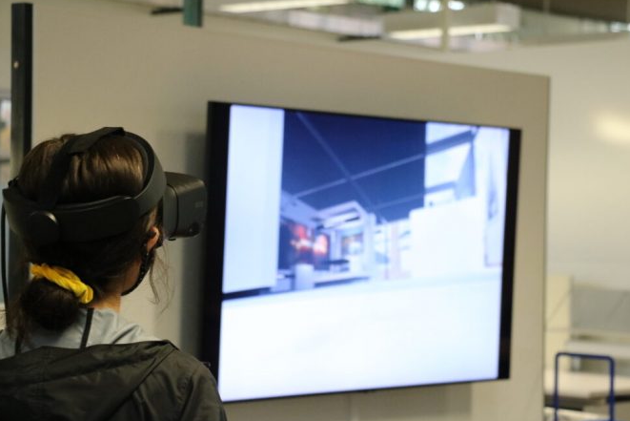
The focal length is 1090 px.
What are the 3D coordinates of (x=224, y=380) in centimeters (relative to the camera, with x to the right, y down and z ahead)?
(-25, 46, 297)

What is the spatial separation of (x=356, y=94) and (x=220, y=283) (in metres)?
0.81

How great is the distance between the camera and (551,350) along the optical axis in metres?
7.32

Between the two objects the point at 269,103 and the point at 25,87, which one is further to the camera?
the point at 269,103

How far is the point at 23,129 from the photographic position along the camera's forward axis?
2625mm

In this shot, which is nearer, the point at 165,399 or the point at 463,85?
the point at 165,399

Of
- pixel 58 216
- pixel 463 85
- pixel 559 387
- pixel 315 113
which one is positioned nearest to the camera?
pixel 58 216

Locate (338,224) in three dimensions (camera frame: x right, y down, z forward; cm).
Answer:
(7, 4, 319)

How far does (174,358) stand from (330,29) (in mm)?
6300

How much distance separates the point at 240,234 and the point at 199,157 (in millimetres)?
248

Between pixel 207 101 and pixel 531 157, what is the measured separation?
1367 mm

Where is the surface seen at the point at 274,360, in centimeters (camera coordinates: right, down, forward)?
(-11, 42, 306)

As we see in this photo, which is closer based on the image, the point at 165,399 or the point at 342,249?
the point at 165,399

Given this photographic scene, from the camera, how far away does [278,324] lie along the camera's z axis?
3.05 meters

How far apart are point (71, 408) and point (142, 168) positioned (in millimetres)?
286

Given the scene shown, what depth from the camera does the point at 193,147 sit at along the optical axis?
3019 millimetres

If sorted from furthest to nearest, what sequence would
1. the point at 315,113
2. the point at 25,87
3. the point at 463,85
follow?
1. the point at 463,85
2. the point at 315,113
3. the point at 25,87

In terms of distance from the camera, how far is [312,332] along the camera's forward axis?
314cm

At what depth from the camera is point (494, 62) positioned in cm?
806

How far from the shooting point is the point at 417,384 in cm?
342

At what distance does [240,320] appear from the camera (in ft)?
9.80

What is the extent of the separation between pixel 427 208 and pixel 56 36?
1280 mm

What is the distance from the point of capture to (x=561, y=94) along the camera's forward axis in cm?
769
